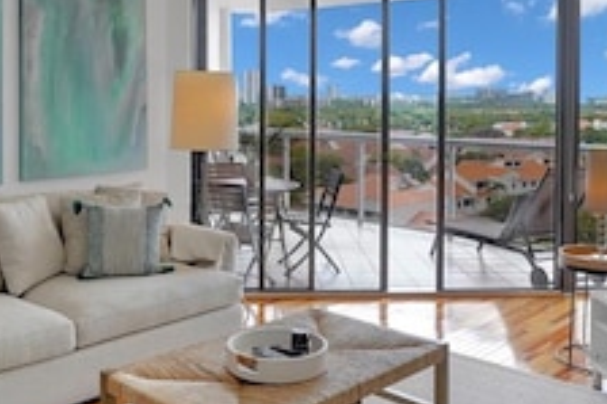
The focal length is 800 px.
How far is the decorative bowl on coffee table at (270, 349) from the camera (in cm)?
282.0
